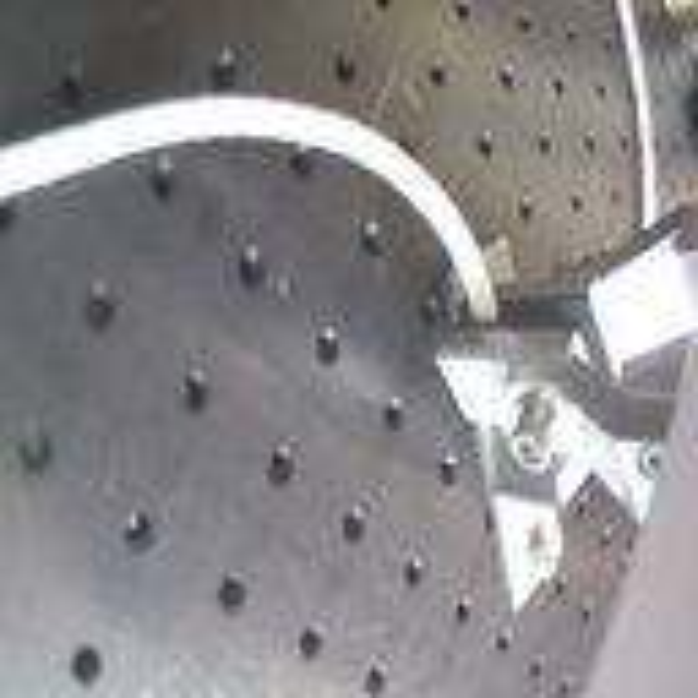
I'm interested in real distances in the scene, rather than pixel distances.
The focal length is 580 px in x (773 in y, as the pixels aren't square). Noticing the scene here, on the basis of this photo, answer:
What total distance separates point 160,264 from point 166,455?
29 millimetres

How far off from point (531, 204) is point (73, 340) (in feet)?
0.485

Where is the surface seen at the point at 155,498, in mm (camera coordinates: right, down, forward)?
(-39, 22, 112)

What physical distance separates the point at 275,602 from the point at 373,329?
56mm

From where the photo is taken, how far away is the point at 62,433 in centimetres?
10.2

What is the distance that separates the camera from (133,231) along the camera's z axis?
0.363 feet

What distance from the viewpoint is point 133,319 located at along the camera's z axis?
0.110m

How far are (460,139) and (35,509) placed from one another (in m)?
0.136

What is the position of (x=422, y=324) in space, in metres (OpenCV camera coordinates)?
(0.021, -0.006, 0.156)

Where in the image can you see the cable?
(329, 133)

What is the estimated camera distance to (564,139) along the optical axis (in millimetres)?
202

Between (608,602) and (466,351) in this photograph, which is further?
(608,602)

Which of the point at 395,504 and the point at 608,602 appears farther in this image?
the point at 608,602

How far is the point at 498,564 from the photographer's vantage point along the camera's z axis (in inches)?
6.89

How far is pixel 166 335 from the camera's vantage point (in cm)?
11.4

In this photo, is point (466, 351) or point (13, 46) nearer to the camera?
point (13, 46)

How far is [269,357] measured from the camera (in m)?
0.129

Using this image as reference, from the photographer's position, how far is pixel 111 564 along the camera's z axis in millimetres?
106
